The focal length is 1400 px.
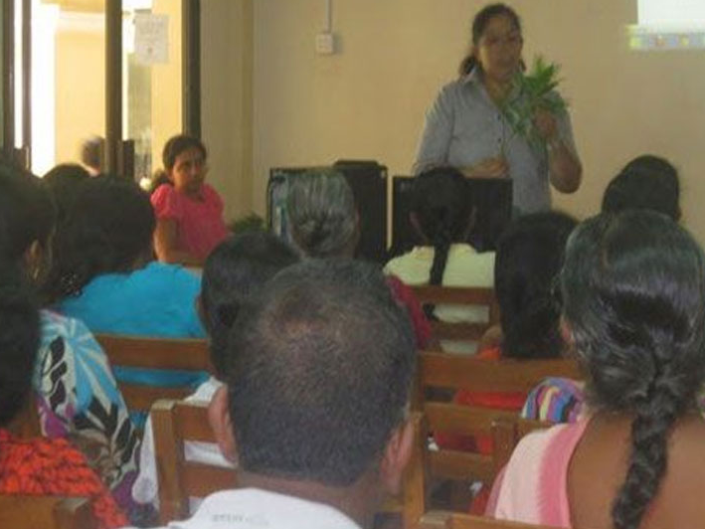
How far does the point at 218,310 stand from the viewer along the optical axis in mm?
2604

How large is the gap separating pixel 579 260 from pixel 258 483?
0.73 metres

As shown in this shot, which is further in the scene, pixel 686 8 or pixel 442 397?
pixel 686 8

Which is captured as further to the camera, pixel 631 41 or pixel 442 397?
pixel 631 41

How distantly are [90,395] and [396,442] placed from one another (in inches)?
52.2

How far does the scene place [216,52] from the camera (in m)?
8.11

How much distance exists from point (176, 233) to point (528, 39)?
7.30 feet

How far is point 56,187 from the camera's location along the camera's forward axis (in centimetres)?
433

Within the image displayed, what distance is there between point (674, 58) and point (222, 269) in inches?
190

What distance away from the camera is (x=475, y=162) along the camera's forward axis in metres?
5.64

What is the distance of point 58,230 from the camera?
347cm

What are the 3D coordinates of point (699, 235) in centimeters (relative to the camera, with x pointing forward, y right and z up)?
(700, 174, 15)

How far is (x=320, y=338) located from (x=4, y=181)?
195 centimetres

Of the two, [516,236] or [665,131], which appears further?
[665,131]

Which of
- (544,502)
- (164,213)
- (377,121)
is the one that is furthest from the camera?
(377,121)

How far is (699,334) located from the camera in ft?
5.73

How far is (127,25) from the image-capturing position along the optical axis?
7495mm

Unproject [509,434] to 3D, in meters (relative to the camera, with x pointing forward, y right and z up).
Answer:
(2.02, 0.23, -0.25)

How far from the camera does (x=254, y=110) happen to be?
8.32m

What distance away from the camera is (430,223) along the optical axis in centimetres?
438

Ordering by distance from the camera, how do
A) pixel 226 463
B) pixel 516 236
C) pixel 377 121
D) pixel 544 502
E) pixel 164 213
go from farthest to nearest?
1. pixel 377 121
2. pixel 164 213
3. pixel 516 236
4. pixel 226 463
5. pixel 544 502

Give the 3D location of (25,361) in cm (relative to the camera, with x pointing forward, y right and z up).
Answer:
(177, -41, -12)

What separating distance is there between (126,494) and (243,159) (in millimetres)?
5776
